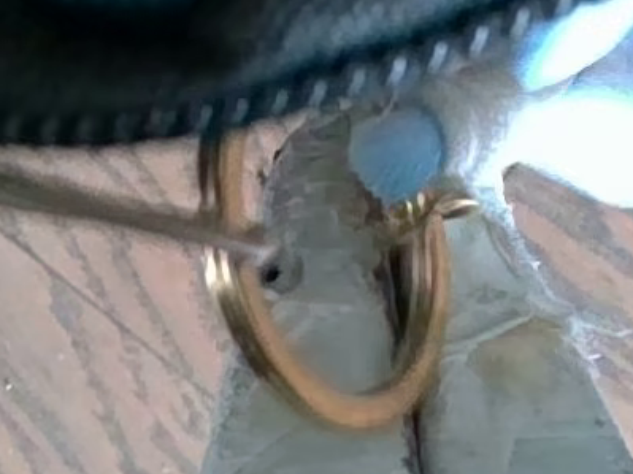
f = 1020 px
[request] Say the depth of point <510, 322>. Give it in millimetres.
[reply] 92 mm.
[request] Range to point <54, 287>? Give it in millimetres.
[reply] 238 mm.
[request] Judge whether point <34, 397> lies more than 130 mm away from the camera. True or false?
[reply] True.
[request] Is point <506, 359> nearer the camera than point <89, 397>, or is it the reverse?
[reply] Point <506, 359>.
